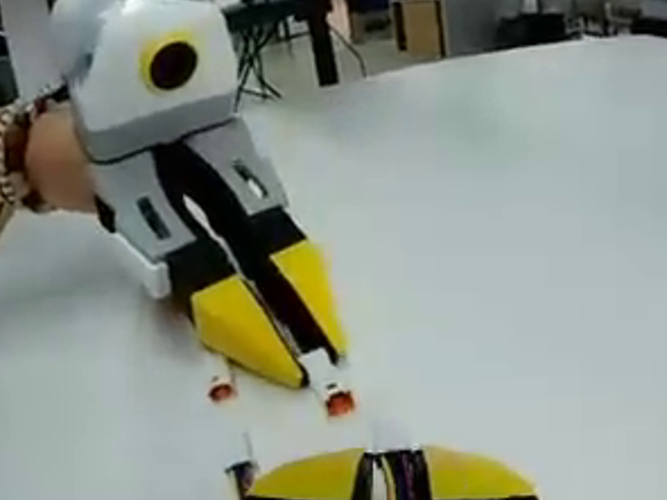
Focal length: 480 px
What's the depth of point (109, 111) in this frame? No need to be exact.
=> Point (109, 111) sits about 18 cm away.
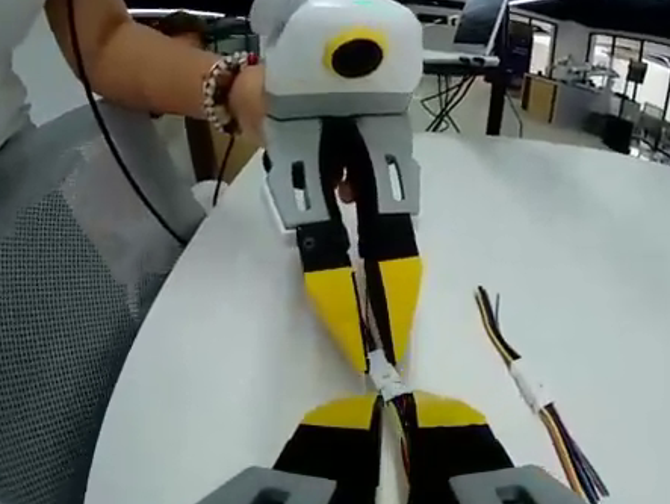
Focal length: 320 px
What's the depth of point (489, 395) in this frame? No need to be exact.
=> Point (489, 395) sits about 14 cm away.
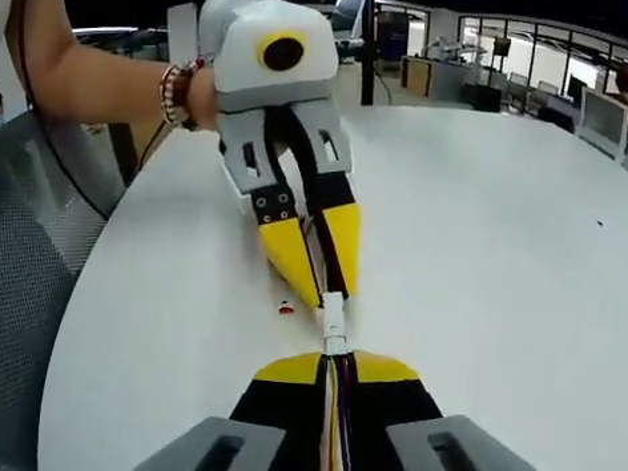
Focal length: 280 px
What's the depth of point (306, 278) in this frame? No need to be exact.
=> Point (306, 278) sits about 14 cm away.
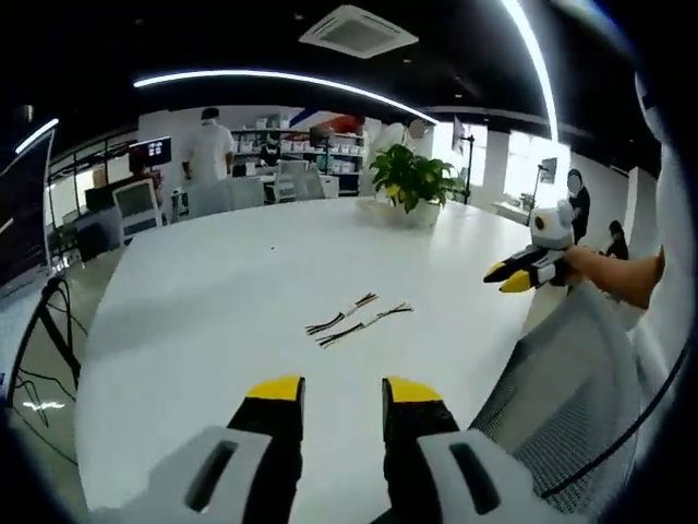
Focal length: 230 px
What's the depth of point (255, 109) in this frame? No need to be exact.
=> Point (255, 109) sits about 396 cm away.
